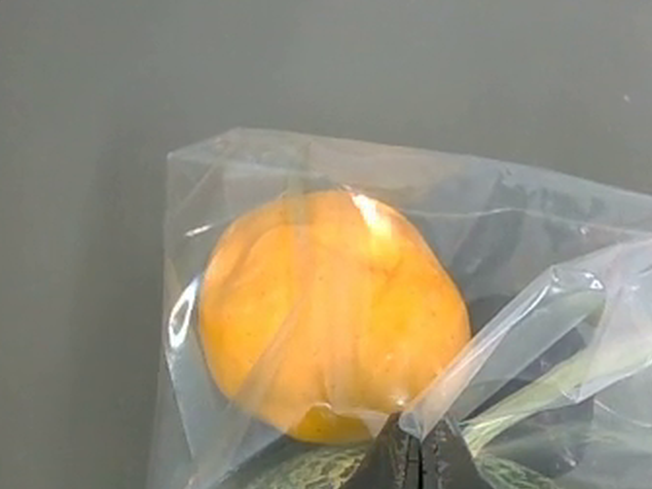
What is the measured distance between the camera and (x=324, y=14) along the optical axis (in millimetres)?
277

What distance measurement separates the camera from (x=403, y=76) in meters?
0.275

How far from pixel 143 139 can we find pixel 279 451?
4.58 inches

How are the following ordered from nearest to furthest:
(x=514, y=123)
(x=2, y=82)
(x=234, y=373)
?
1. (x=234, y=373)
2. (x=2, y=82)
3. (x=514, y=123)

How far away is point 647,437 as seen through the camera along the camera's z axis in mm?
254

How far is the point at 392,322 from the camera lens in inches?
7.52

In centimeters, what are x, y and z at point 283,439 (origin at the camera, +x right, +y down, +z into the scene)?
(-1.1, 4.9, 19.0)

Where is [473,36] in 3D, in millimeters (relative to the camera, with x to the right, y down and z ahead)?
(55, -76, 284)

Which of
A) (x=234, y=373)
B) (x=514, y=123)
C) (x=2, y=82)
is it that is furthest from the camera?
(x=514, y=123)

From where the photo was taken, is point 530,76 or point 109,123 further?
point 530,76

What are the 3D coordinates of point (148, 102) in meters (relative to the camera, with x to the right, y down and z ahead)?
(-0.056, -0.045, 0.259)

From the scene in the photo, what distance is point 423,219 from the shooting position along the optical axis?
0.876 feet

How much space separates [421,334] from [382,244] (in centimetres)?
2.6

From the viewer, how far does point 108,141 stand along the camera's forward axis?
0.834 feet

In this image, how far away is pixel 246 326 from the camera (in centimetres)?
18.9

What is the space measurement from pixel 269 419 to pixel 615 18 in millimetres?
211

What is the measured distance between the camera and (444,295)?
0.203m

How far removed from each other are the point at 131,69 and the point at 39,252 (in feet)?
0.217

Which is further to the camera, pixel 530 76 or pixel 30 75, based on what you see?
pixel 530 76

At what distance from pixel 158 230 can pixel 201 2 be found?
3.14 inches

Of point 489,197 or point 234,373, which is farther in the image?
point 489,197

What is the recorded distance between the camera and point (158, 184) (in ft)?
0.830

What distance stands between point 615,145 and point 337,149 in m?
0.106
